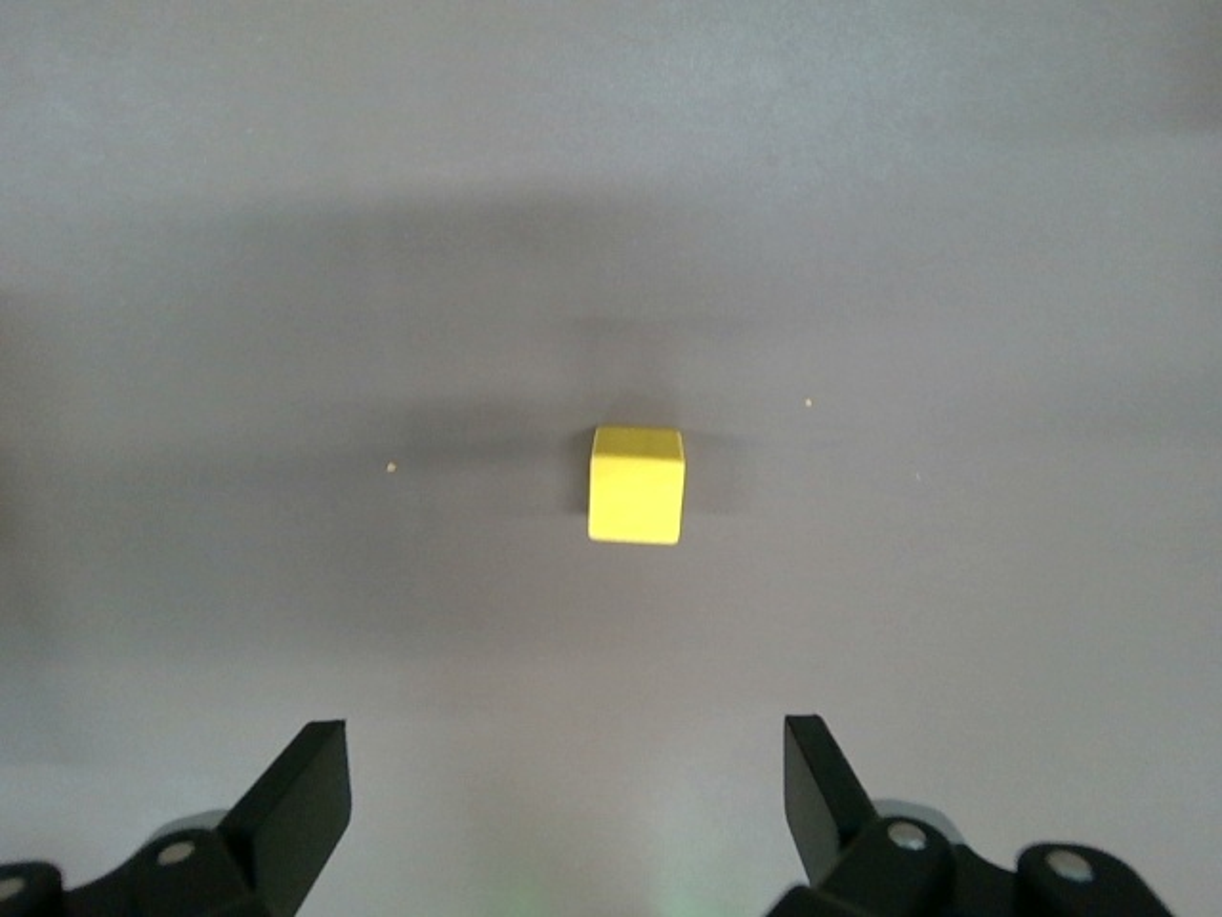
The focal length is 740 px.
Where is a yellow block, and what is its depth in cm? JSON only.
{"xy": [638, 459], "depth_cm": 38.9}
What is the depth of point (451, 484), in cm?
44.9
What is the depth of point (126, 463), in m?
0.451
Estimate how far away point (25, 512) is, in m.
0.468
